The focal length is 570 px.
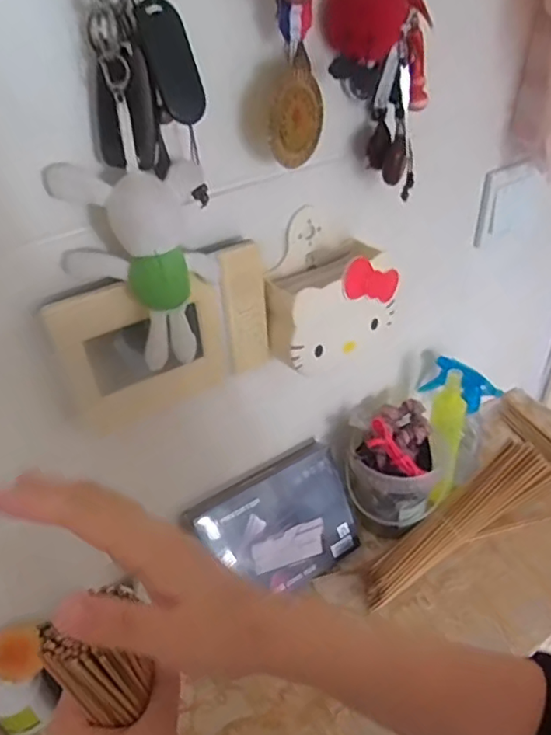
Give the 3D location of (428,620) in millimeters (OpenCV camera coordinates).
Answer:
(183, 304, 645)

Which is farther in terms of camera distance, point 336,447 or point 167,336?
point 336,447

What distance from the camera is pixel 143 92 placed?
0.380 m

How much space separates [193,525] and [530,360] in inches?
26.57

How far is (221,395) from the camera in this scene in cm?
56.1

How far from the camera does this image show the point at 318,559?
0.692 m

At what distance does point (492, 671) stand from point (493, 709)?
0.064 ft

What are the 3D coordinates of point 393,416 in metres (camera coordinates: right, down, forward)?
(0.148, 0.065, 0.709)

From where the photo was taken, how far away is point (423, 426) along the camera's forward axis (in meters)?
0.710

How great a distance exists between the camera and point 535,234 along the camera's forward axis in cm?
83.3

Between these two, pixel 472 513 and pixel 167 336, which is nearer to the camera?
pixel 167 336

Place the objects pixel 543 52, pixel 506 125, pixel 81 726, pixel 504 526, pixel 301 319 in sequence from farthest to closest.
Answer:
pixel 504 526, pixel 506 125, pixel 543 52, pixel 301 319, pixel 81 726

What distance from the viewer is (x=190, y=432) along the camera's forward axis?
22.89 inches

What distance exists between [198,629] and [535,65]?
24.36 inches

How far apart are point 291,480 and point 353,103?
0.396 metres

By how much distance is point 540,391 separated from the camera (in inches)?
40.90

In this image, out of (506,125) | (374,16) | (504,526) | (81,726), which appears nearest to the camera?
(81,726)

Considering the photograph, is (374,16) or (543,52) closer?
(374,16)

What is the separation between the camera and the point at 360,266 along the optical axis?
0.531 metres

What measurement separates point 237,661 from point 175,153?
1.164 feet

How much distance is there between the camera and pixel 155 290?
422 millimetres

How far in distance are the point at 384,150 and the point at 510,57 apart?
0.702 feet

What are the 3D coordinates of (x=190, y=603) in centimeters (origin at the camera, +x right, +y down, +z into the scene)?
(-4.1, 11.3, 26.1)
